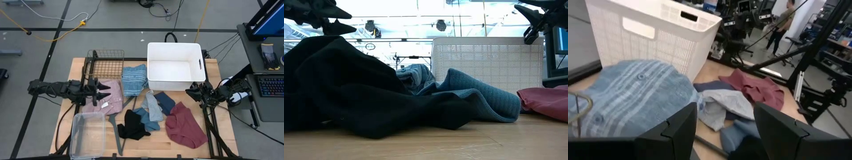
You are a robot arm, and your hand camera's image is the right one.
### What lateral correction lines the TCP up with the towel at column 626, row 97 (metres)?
0.156 m left

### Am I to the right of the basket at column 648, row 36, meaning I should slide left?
yes

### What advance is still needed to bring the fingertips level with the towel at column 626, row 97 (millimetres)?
123 mm

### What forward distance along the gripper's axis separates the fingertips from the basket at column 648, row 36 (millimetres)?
259 mm

